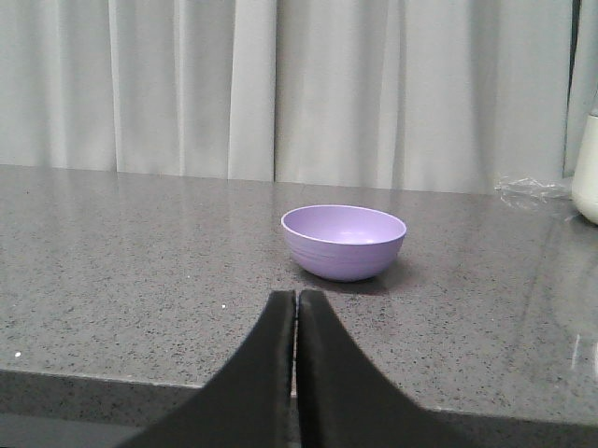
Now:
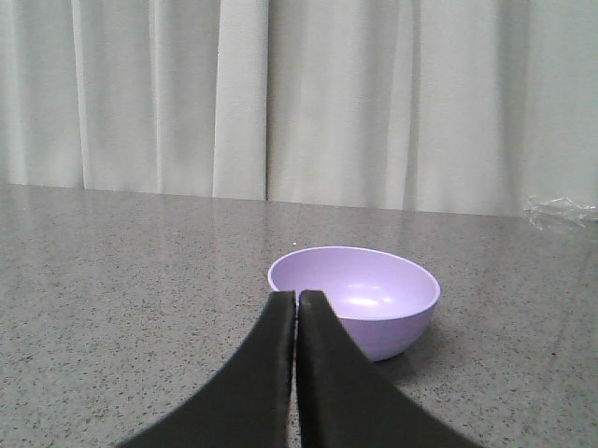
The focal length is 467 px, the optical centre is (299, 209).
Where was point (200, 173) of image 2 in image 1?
[217, 158]
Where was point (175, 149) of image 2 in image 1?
[195, 138]
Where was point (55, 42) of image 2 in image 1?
[94, 46]
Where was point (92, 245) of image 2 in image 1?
[134, 212]
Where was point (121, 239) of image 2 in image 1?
[157, 208]
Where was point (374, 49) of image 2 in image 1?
[366, 51]
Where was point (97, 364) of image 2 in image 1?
[158, 281]
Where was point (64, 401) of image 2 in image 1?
[141, 300]
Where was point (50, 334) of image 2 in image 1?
[120, 265]
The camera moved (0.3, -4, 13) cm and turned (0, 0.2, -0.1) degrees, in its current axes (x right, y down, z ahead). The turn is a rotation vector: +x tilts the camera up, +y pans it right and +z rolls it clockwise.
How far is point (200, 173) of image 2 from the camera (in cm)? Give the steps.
In image 1: (217, 158)
Lens distortion: small
Without the rotation = (217, 158) rotated by (0, -0.2, 0.1) degrees = (215, 158)
Disparity in x = 215 - 200 = 15 px
Pixels from centre = 215 - 299 = -84 px
Depth = (focal length * move right - pixels from centre * move ahead) / disparity = (467 * 0.3 - (-84) * 13) / 15 = (140.1 - (-1092)) / 15 = 1232.1 / 15 = 82.1 cm
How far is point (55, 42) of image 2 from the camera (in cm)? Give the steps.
In image 1: (94, 46)
Lens distortion: small
Without the rotation = (94, 46) rotated by (0, -0.2, 0.1) degrees = (92, 45)
Disparity in x = 92 - 55 = 37 px
Pixels from centre = 92 - 299 = -207 px
Depth = (focal length * move right - pixels from centre * move ahead) / disparity = (467 * 0.3 - (-207) * 13) / 37 = (140.1 - (-2691)) / 37 = 2831.1 / 37 = 76.5 cm
